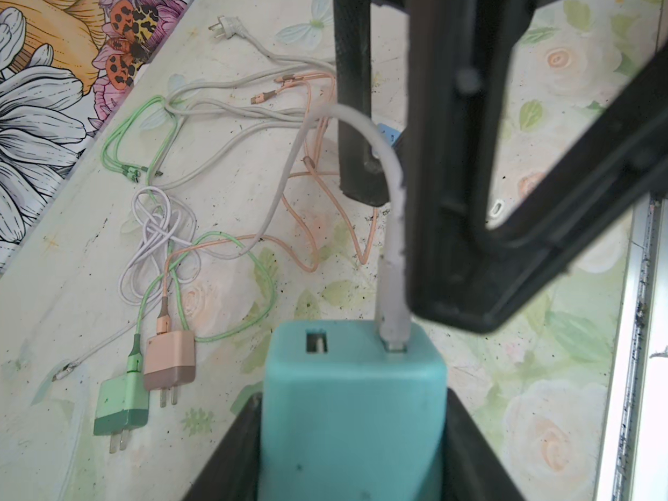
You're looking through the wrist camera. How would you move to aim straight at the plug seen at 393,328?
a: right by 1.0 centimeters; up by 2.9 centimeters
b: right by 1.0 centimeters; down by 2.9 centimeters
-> a
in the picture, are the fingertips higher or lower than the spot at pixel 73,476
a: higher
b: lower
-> a
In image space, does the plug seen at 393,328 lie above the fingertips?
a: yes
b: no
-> a
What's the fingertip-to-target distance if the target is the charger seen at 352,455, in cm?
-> 1.8 centimeters
